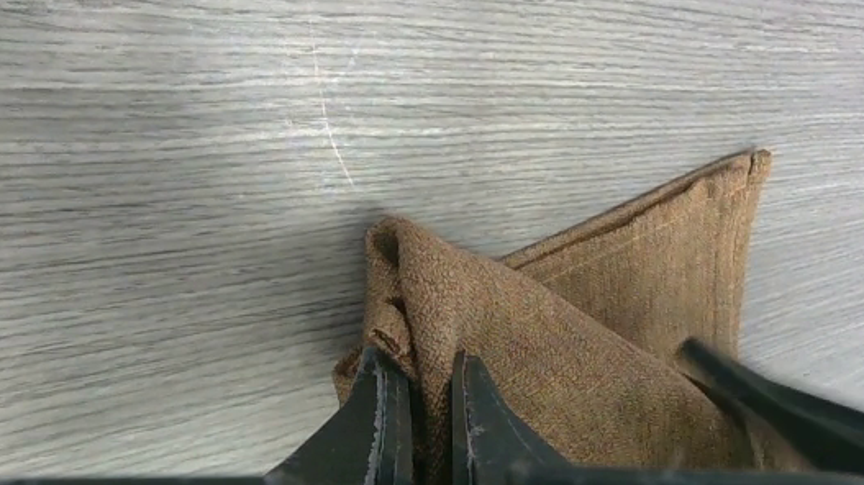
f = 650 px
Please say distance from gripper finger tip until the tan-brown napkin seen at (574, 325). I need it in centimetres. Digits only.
5.0

